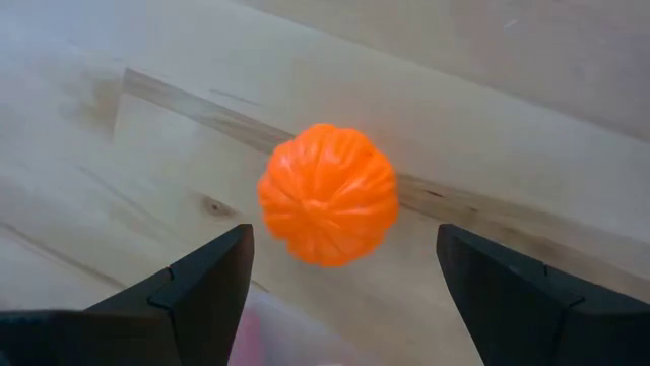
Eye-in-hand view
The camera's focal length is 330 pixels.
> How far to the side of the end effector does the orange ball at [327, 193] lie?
9 millimeters left.
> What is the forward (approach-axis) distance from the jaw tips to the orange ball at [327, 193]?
About 8 millimeters.
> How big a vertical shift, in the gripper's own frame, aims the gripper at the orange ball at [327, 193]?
12 millimeters up.
